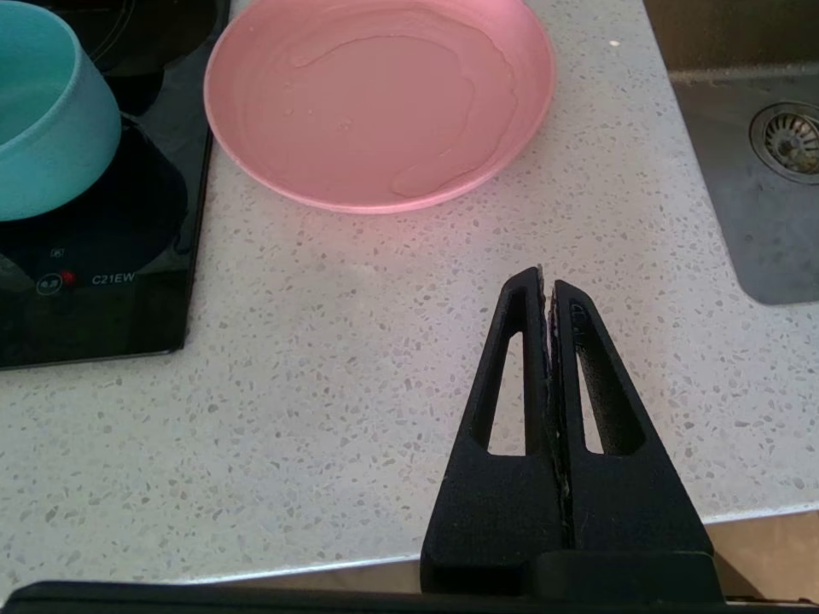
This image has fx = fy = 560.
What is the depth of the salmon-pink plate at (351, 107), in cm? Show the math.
Physical span: about 19.6 cm
Edges: (205, 107), (548, 107)
Span in the image = 548 - 205 = 343 px
Depth = focal length * physical span / span in the image = 560 * 19.6 / 343 = 32.0 cm
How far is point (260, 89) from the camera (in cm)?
34.1
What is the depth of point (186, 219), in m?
0.31
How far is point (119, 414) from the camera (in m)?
0.27
